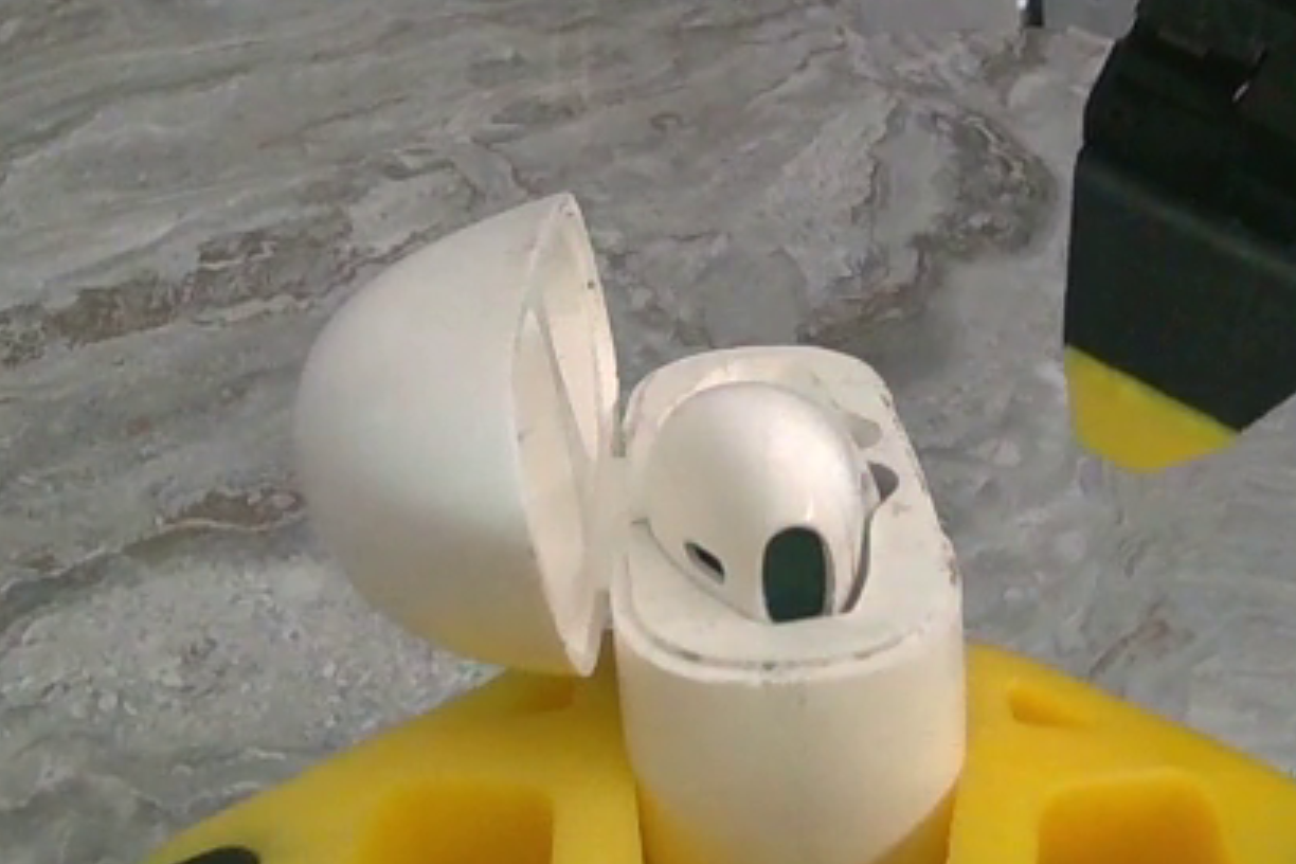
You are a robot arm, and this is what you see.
Q1. Which side of the lid, right or left in the camera view, faces away from the earbud located at x=754, y=487?
A1. left

Q2. If the box drawn around the lid is expanded until it covers the earbud located at x=754, y=487 too, which vertical edge of the box stays where it was, the left or right one?
A2. left

